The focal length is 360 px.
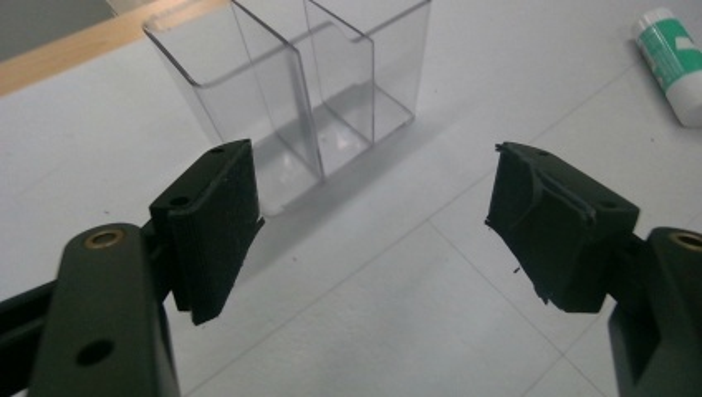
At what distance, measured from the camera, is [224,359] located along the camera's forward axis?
0.569ft

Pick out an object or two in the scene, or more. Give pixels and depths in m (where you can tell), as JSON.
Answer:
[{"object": "organizer", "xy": [315, 81]}, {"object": "glue stick", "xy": [674, 63], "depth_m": 0.235}]

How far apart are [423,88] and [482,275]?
0.146 metres

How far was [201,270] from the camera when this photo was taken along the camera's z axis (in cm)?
7.9

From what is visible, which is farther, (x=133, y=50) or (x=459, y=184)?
(x=133, y=50)

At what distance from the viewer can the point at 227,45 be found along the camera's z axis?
19.5 cm

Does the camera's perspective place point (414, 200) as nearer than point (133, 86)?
Yes

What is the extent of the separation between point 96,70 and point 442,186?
11.81 inches

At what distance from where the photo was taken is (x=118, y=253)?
69mm

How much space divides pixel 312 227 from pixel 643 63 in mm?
274

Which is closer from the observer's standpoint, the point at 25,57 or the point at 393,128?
the point at 393,128

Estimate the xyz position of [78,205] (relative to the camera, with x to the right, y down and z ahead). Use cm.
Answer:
(-17.4, 0.5, 22.7)

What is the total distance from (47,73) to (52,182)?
0.170 meters

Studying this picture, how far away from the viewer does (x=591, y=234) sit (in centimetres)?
7.6

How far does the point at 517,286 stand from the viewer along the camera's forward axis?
0.184 metres

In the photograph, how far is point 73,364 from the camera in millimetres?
48

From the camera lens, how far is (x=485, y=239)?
20.0 centimetres

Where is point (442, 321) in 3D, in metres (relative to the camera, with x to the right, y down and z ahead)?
(0.045, 0.061, 0.178)
